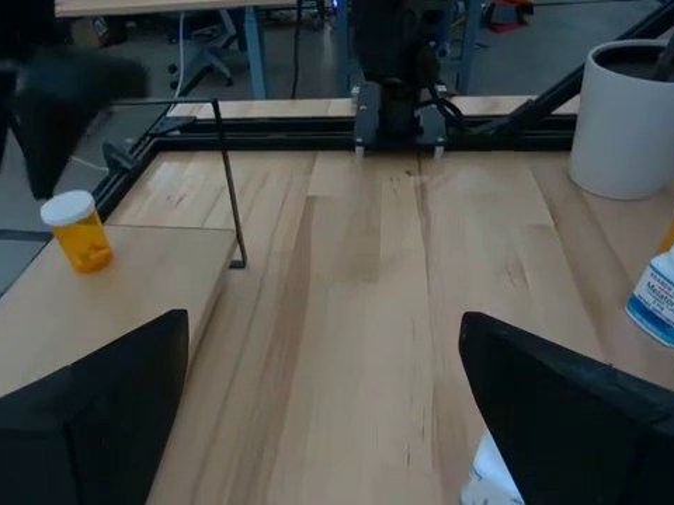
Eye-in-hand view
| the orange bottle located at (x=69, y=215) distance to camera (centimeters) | 38.3 |
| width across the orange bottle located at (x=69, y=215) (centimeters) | 3.9 |
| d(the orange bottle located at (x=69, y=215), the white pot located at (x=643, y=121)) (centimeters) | 55.7 |
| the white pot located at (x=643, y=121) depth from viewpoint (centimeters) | 45.3 |
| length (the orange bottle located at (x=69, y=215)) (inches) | 2.9 |
